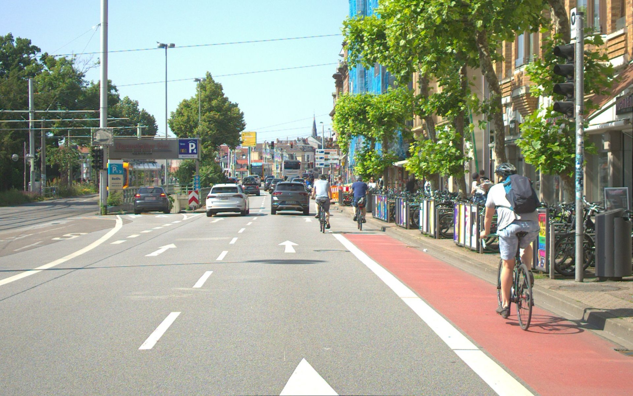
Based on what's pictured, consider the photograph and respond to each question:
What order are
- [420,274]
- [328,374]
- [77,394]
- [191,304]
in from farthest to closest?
[420,274] → [191,304] → [328,374] → [77,394]

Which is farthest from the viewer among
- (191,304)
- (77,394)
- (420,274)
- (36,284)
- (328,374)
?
(420,274)

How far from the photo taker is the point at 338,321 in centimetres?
1227

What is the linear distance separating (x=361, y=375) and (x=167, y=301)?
5.84m

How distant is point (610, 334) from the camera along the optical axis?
11.8 meters

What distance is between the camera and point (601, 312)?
12.8 meters

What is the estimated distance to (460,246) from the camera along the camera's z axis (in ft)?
83.8

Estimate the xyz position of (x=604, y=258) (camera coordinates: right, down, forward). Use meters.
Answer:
(4.32, 0.95, 16.86)

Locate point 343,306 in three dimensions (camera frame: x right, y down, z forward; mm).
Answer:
(352, 1377, 13926)

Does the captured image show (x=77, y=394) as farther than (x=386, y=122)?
No

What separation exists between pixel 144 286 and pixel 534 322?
255 inches

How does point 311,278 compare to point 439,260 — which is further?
point 439,260

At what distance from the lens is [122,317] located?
12.8 meters

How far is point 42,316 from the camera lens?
1328 cm

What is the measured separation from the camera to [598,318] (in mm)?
12535

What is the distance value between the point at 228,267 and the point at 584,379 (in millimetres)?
11792

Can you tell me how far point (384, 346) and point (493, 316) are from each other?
10.0 feet

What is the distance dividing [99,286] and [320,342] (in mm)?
6993

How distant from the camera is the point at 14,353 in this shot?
1022 cm

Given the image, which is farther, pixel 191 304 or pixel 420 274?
pixel 420 274

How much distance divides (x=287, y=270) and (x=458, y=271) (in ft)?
10.1

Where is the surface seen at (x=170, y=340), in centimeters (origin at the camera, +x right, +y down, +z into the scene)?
(-139, 140, 1090)

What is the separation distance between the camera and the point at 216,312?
13.2 m
